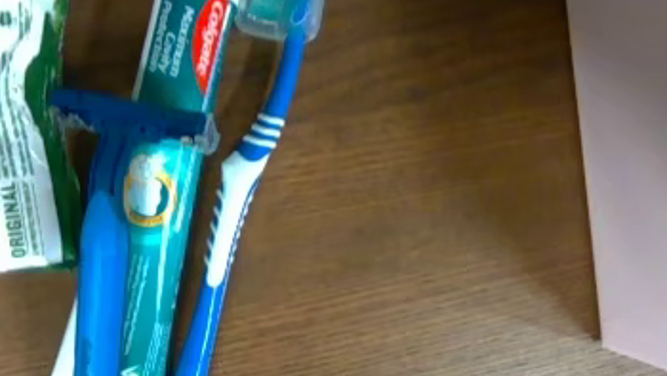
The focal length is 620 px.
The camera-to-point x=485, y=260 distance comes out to 20.9 cm.
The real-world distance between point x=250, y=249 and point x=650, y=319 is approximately 12.7 cm.
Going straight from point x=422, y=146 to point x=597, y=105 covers 5.8 cm.
